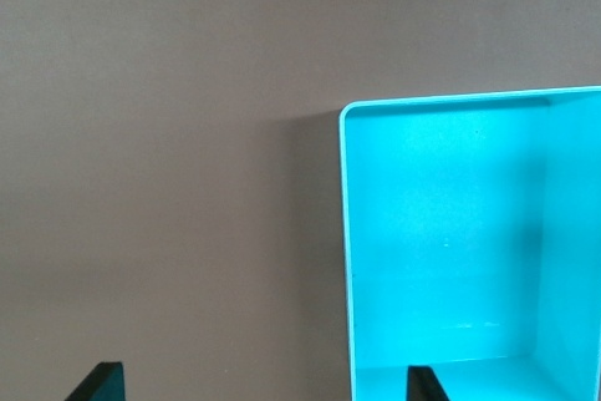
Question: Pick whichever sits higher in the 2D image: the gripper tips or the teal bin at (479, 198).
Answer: the teal bin at (479, 198)

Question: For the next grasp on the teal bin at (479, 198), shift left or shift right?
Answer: right

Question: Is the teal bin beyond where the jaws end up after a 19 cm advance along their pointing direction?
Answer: yep

